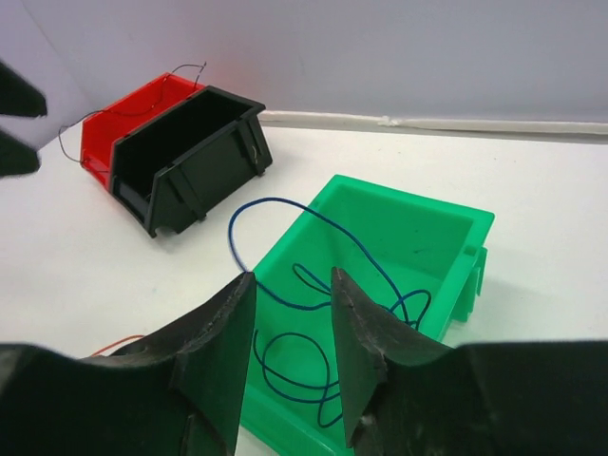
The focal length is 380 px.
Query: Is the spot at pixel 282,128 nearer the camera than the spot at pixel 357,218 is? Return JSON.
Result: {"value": false}
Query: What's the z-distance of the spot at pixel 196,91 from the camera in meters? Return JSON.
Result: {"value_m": 0.483}
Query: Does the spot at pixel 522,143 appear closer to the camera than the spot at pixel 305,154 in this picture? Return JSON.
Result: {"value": true}
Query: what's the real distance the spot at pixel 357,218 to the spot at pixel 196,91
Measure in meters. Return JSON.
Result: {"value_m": 0.306}
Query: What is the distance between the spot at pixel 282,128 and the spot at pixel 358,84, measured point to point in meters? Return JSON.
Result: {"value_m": 0.120}
